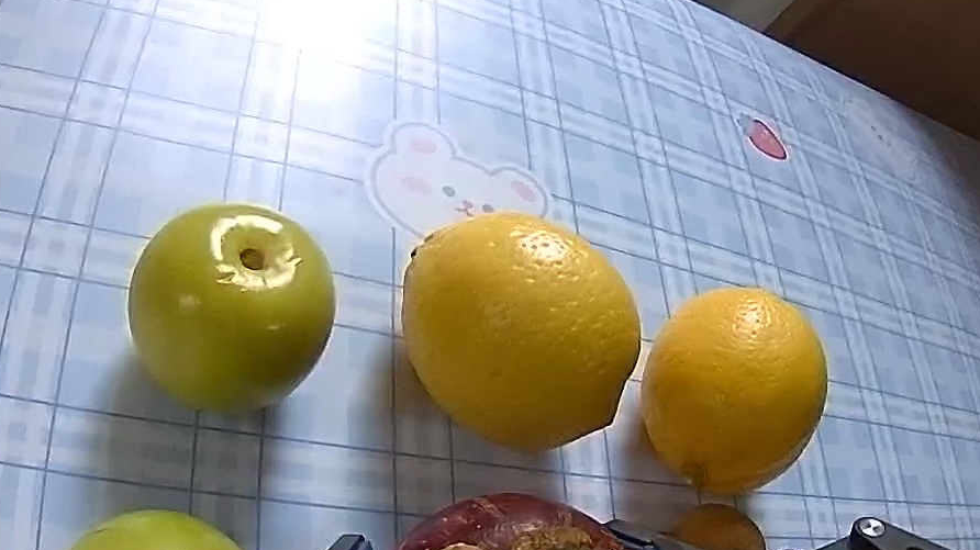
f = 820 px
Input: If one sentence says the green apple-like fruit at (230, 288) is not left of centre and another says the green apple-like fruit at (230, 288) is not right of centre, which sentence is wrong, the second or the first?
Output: the first
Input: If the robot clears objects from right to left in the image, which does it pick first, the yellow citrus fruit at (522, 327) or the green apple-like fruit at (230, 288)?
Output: the yellow citrus fruit
